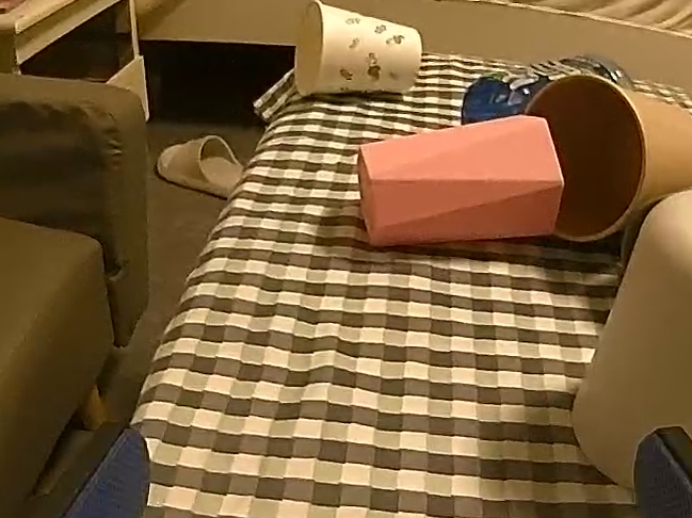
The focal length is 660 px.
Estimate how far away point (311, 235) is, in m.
0.346
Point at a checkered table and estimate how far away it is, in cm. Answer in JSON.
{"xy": [392, 481], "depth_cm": 22.8}
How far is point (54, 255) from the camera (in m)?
0.638
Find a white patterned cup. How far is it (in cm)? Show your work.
Position in the image: (355, 48)
Opposite edges: (349, 94), (366, 16)
Apparent span = √((366 - 349)² + (94 - 16)²) = 80 px
Real span ≈ 5.9 cm
Distance from the camera = focal length × real span / apparent span = 660 × 5.9 / 80 = 48.7 cm
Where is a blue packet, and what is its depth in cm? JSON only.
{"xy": [511, 88], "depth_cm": 36.9}
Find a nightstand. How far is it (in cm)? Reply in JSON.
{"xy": [11, 14], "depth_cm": 81.1}
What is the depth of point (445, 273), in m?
0.329
